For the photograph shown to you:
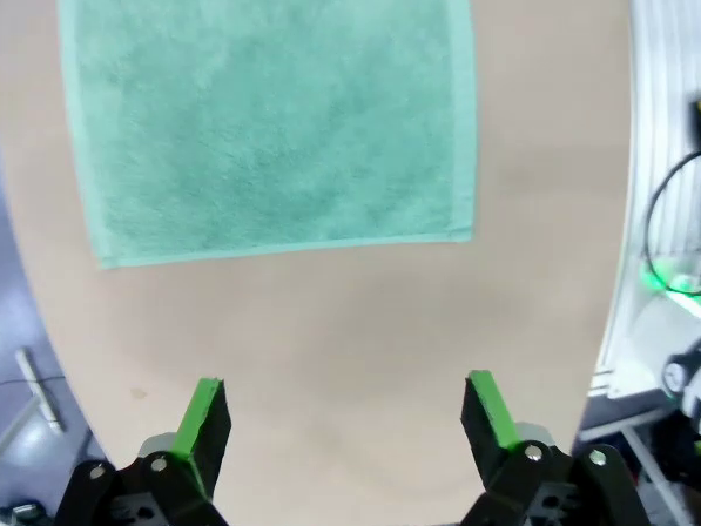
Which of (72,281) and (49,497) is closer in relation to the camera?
(72,281)

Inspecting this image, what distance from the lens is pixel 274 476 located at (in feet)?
1.51

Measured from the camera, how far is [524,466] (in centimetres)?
8.9

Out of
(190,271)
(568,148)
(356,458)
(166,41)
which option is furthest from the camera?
(356,458)

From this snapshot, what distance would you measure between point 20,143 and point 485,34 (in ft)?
1.39

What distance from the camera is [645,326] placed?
1.645ft

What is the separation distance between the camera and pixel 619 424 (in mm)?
1621

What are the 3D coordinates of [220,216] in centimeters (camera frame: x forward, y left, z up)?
(33.9, 10.7, 3.8)

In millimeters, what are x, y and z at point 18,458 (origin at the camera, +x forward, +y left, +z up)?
(1836, 2039, -1196)

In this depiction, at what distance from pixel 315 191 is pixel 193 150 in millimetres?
105

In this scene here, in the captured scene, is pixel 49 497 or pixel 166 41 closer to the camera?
pixel 166 41

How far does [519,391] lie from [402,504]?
21.9 cm

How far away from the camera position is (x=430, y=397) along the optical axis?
0.41 m

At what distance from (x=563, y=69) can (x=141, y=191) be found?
36.2cm

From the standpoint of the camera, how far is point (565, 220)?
0.34m

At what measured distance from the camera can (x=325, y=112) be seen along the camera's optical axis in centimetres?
30.6

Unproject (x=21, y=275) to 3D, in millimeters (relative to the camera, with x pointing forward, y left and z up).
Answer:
(1351, 1319, -45)

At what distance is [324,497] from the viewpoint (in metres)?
0.48

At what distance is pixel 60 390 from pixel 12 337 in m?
0.34

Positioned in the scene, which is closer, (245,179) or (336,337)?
(245,179)

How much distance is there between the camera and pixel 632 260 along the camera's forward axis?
495 mm

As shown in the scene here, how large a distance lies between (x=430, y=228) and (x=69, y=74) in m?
0.34

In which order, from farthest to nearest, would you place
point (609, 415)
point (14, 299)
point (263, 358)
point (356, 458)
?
1. point (609, 415)
2. point (14, 299)
3. point (356, 458)
4. point (263, 358)
